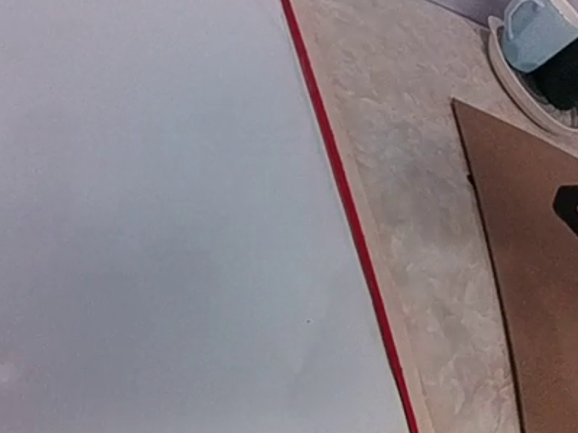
Figure out whether the spot at column 486, row 162 or the spot at column 86, row 83 is nearer the camera.
the spot at column 86, row 83

depth from camera for the spot at column 564, row 9
564 millimeters

I'd like the distance from the camera to the spot at column 34, row 34.
321 millimeters

Tell which is farther away: the spot at column 449, row 423 or the spot at column 532, row 290.
the spot at column 532, row 290

Distance of the spot at column 105, row 390 from the lens?
245 millimeters

How far does the spot at column 34, row 34 sit from the spot at column 105, row 390?
250 millimeters

